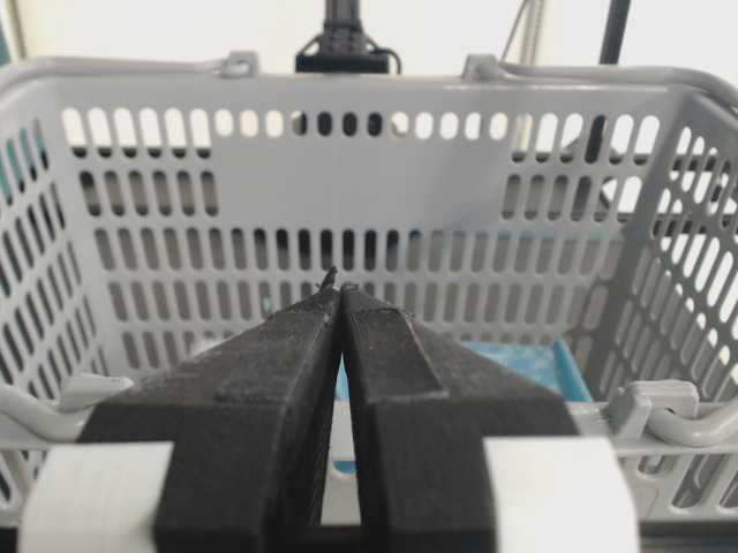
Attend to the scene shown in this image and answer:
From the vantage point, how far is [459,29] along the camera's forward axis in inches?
36.84

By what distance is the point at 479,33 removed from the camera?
0.938 meters

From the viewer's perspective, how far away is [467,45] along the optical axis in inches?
37.25

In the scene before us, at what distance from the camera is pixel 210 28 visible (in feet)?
3.087
